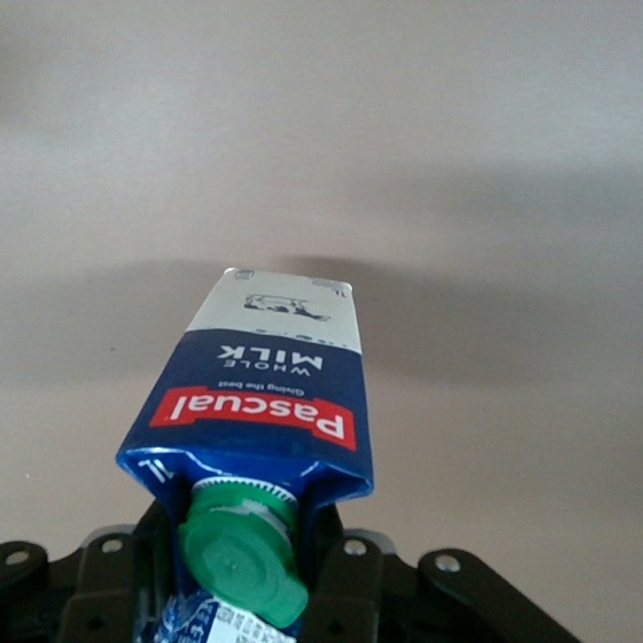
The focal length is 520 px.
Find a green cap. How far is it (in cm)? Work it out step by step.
Pixel: (236, 532)
Edge pixels: (188, 517), (295, 569)
Apparent size = sqrt((295 - 188)^2 + (569 - 517)^2) = 119 px
Actual size ≈ 3.0 cm
Distance from the camera = focal length * actual size / apparent size = 520 * 3.0 / 119 = 13.1 cm
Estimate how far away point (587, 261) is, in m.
0.386
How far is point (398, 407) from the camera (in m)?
0.430
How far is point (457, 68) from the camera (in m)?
0.349
